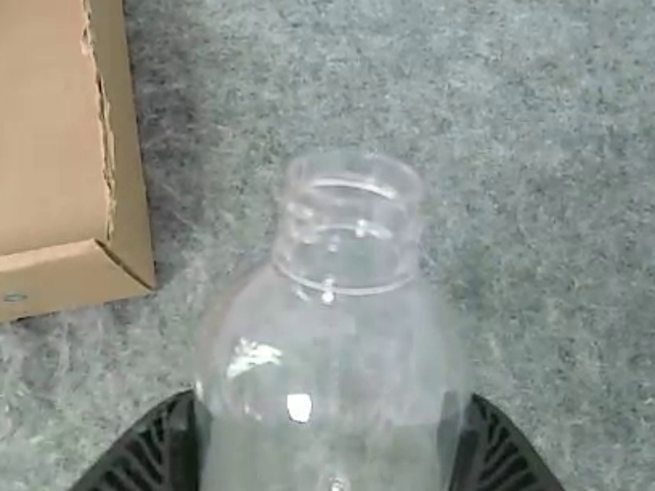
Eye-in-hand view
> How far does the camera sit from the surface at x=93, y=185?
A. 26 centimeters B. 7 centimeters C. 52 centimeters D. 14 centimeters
A. 26 centimeters
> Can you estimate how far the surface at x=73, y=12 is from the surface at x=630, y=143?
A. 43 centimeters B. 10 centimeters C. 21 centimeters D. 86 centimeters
C. 21 centimeters
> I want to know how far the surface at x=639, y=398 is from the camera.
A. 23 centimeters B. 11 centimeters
A. 23 centimeters
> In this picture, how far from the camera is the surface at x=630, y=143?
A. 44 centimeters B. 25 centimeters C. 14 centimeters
B. 25 centimeters
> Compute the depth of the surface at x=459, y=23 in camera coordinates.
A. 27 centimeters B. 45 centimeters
A. 27 centimeters
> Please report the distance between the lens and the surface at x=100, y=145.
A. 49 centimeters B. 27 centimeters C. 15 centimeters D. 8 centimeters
B. 27 centimeters
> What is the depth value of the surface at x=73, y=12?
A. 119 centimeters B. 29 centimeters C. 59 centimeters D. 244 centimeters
B. 29 centimeters
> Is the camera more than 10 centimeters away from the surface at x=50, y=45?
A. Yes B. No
A. Yes
